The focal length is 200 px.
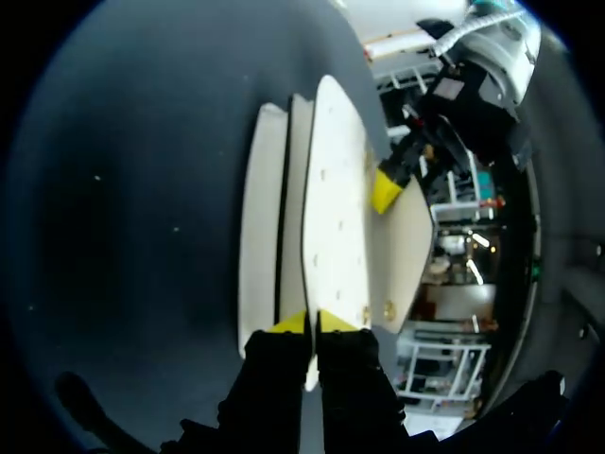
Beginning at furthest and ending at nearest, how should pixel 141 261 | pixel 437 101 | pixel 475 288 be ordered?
pixel 475 288 > pixel 437 101 > pixel 141 261

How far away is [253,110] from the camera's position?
5.29 inches

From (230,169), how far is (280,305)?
10.0cm

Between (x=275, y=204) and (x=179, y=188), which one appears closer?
(x=179, y=188)

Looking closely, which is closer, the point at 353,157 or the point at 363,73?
the point at 353,157

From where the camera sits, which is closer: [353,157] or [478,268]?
[353,157]

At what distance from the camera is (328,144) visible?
116 millimetres

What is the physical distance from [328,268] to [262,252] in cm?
4.9

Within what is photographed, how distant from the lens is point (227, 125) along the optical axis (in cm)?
11.6

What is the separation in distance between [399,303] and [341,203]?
107 mm

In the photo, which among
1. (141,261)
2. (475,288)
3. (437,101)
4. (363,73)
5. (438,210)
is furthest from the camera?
(475,288)

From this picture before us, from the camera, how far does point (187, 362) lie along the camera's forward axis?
8.5 centimetres

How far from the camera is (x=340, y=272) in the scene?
0.429 feet

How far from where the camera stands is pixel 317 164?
10.6 centimetres

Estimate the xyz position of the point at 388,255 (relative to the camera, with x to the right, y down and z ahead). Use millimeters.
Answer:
(73, 20, 182)

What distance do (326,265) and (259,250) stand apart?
4.9 centimetres

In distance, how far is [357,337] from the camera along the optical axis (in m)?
0.075

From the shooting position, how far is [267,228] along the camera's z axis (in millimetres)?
140

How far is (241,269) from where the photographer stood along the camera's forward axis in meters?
0.124

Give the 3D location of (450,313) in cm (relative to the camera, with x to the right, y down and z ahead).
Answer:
(309.1, 175.2, 346.3)

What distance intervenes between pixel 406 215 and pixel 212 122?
179mm

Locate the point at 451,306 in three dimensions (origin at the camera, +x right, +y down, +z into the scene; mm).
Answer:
(3092, 1594, 3472)

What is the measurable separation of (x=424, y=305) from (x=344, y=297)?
481.2 cm
